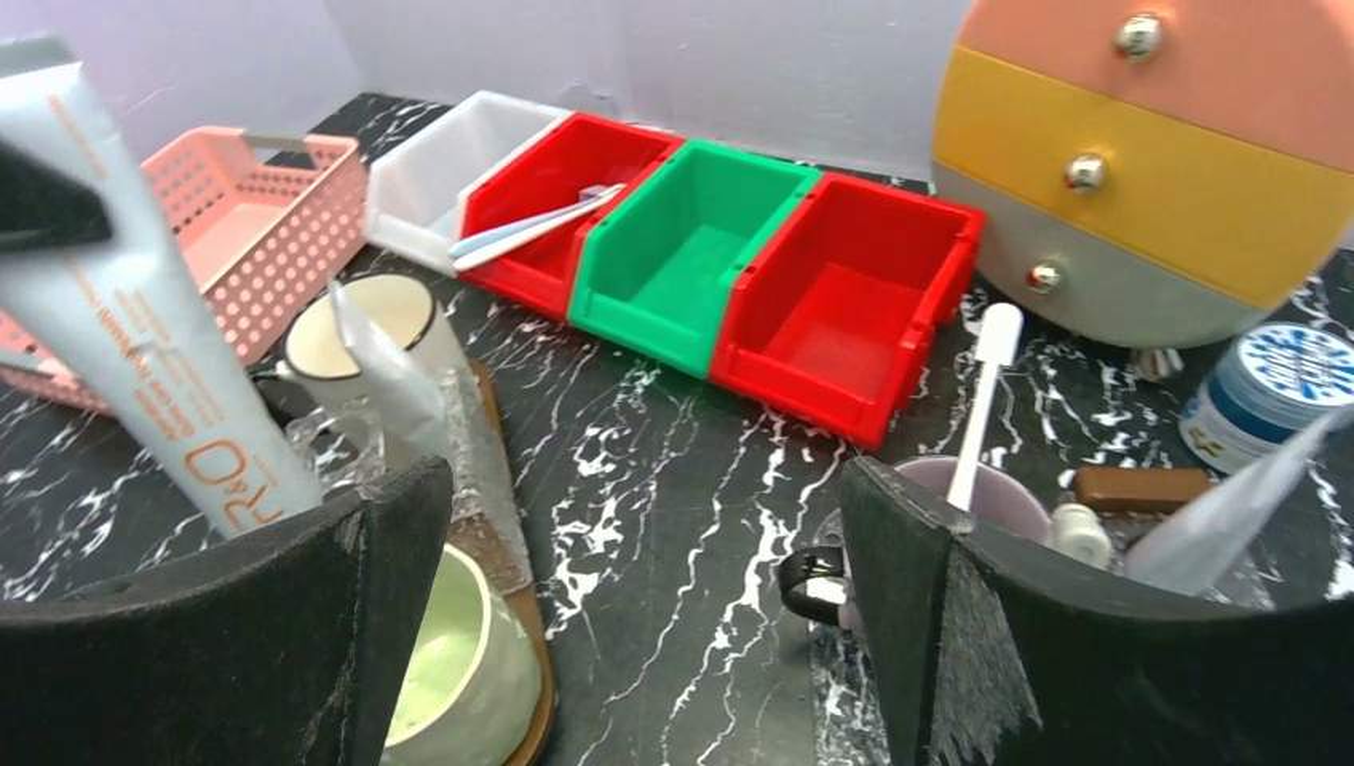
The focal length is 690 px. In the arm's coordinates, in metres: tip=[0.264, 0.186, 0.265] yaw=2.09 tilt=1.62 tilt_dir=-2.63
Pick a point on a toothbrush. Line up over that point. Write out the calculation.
Toothbrush: at (982, 391)
Spot straight below the gripper: below the image
Gap right in the image ≈ 0.134 m
Gap up in the image ≈ 0.126 m
Image right, in the arm's axes = (cos(yaw), sin(yaw)) = (cos(2.09), sin(2.09)) = (-0.496, 0.868)
Image up, in the arm's axes = (-sin(yaw), cos(yaw)) = (-0.868, -0.496)
Move = gap right × image right + gap up × image up = 0.134 × (-0.496, 0.868) + 0.126 × (-0.868, -0.496) = (-0.176, 0.054) m
Target = tip + move = (0.264, 0.186) + (-0.176, 0.054) = (0.088, 0.240) m
Distance to move = √((-0.176)² + 0.054²) = 0.184 m
Already lined up (within 0.02 m)? 0.184 ≥ 0.02, so no
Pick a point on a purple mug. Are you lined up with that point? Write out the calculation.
Purple mug: at (1009, 501)
Spot straight below the gripper: below the image
Gap right in the image ≈ 0.142 m
Gap up in the image ≈ 0.087 m
Image right, in the arm's axes = (cos(yaw), sin(yaw)) = (cos(2.09), sin(2.09)) = (-0.496, 0.868)
Image up, in the arm's axes = (-sin(yaw), cos(yaw)) = (-0.868, -0.496)
Move = gap right × image right + gap up × image up = 0.142 × (-0.496, 0.868) + 0.087 × (-0.868, -0.496) = (-0.146, 0.080) m
Target = tip + move = (0.264, 0.186) + (-0.146, 0.080) = (0.118, 0.266) m
Distance to move = √((-0.146)² + 0.080²) = 0.166 m
Lined up (within 0.02 m)? 0.166 ≥ 0.02, so no
